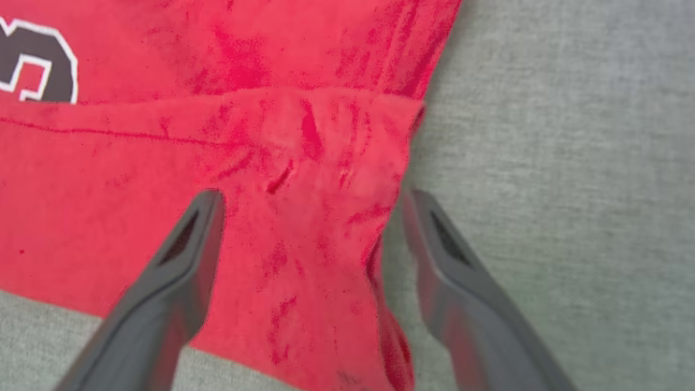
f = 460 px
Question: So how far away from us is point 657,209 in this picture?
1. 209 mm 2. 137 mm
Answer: 2

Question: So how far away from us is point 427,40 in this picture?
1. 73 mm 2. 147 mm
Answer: 2

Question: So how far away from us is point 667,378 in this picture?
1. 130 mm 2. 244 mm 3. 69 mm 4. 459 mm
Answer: 1

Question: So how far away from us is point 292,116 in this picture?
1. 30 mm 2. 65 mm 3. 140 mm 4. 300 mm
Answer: 3

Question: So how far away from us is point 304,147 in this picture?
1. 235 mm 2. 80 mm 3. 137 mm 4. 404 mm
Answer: 3

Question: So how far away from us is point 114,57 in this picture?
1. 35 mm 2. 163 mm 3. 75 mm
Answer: 2

